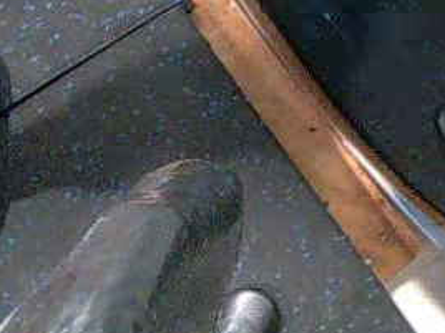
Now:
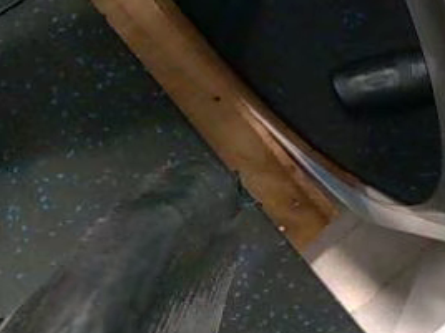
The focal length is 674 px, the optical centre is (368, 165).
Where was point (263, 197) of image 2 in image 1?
[351, 230]
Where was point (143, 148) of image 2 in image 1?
[241, 177]
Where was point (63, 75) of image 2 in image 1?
[170, 102]
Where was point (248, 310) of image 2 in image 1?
out of view
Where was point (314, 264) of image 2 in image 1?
[396, 299]
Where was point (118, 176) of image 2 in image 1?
hidden
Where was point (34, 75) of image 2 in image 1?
[142, 101]
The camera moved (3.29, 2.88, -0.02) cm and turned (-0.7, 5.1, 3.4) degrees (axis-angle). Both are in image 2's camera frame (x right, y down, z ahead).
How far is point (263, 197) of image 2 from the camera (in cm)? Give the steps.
In image 1: (351, 230)
Lens distortion: small
With the camera's turn undone = (351, 230) rotated by (0.7, -5.1, -3.4) degrees = (294, 225)
Parallax in x = 294 - 263 = 31 px
Pixels from centre = 294 - 368 = -74 px
Depth = (focal length * move right - pixels from centre * move ahead) / parallax = (674 * 3.29 - (-74) * (-0.02)) / 31 = (2217.46 - 1.48) / 31 = 2215.98 / 31 = 71.5 cm
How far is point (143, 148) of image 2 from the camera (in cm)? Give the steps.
In image 1: (241, 177)
Lens distortion: small
With the camera's turn undone = (241, 177) rotated by (0.7, -5.1, -3.4) degrees = (178, 178)
Parallax in x = 178 - 143 = 35 px
Pixels from centre = 178 - 368 = -190 px
Depth = (focal length * move right - pixels from centre * move ahead) / parallax = (674 * 3.29 - (-190) * (-0.02)) / 35 = (2217.46 - 3.8) / 35 = 2213.66 / 35 = 63.2 cm
